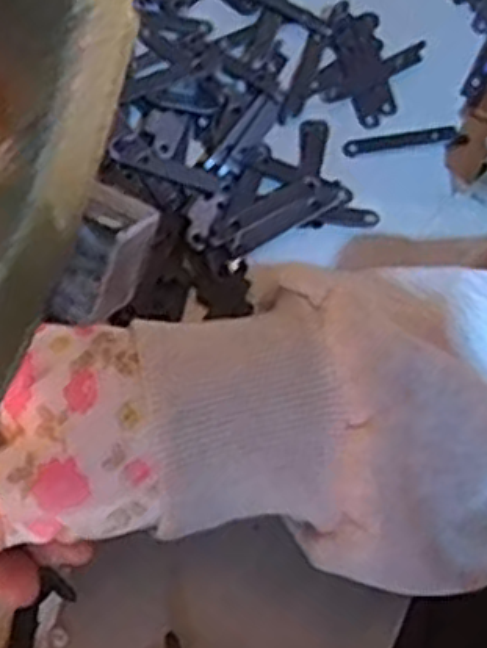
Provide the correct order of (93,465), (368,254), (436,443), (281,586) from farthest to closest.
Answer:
(368,254), (281,586), (436,443), (93,465)

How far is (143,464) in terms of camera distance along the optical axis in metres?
0.251

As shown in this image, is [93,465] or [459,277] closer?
[93,465]

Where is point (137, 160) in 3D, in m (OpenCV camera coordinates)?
(-0.045, -0.068, 0.394)

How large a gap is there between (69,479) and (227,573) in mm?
110

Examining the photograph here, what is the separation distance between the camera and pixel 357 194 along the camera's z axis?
1.329ft

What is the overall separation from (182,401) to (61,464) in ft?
0.120

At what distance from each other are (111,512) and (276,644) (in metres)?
0.111

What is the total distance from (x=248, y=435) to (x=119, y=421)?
0.036 m

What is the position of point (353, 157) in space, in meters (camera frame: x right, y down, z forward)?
(0.047, -0.071, 0.415)

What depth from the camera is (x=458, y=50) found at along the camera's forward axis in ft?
1.461

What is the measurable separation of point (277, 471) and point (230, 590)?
8.8cm

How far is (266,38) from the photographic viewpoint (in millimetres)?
433

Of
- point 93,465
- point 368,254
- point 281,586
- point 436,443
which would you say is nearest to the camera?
point 93,465

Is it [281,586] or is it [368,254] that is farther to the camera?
[368,254]

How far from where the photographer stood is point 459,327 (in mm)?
278

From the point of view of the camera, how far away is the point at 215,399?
0.256 m

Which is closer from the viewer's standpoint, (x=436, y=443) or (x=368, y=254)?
(x=436, y=443)

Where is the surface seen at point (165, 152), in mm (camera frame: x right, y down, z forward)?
(-34, -72, 401)

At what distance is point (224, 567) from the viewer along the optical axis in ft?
1.104

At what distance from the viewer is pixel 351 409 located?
255mm

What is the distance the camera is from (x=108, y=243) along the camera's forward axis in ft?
0.526

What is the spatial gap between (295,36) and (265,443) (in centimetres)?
24.3
